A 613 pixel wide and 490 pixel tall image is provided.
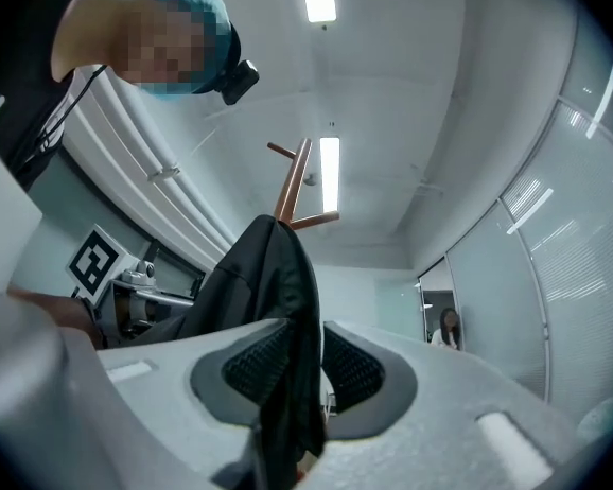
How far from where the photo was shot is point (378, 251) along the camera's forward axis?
315.3 centimetres

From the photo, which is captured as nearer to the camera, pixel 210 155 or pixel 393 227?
pixel 210 155

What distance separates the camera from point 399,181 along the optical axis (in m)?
2.307

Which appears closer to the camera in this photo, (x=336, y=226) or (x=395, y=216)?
(x=395, y=216)

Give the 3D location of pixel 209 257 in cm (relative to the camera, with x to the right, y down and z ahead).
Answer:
(-136.6, 17.4, 204.7)

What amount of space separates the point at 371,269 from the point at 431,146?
2.282 meters

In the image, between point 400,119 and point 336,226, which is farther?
point 336,226

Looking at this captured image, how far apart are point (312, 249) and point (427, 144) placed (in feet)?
8.984

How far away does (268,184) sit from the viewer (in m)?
2.640

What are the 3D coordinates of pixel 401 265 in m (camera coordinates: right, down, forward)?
(1.871, 0.408, 2.904)

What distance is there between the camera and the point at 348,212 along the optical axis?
3.039 meters

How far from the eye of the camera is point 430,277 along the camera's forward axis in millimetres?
2372

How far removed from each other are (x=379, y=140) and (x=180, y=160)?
8.107 feet

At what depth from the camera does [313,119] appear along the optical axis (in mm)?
1717

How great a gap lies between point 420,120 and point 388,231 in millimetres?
2277

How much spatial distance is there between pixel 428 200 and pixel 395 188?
643 mm

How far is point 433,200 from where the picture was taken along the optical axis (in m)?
2.208

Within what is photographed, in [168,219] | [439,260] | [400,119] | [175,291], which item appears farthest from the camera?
[439,260]

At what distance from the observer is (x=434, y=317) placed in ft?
6.967

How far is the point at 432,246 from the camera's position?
226.9cm

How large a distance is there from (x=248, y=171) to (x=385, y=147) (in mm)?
2128

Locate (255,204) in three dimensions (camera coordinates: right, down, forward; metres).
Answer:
(-1.004, -0.801, 2.998)

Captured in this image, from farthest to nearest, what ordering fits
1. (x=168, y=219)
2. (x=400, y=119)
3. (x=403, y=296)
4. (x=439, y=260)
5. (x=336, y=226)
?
(x=336, y=226) → (x=403, y=296) → (x=439, y=260) → (x=400, y=119) → (x=168, y=219)
